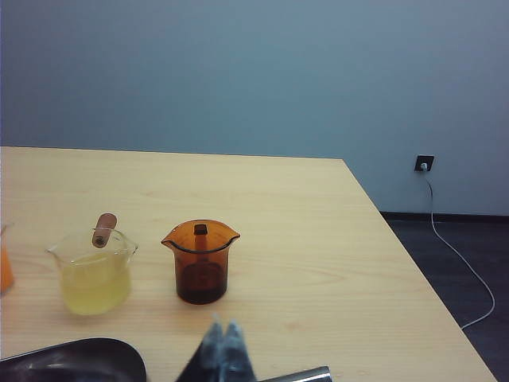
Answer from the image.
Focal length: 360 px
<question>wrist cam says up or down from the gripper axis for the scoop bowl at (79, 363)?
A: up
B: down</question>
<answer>B</answer>
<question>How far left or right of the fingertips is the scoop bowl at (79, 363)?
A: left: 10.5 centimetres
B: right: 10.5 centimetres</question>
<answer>A</answer>
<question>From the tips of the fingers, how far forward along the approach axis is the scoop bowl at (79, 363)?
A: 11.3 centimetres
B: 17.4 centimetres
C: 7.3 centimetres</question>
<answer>C</answer>
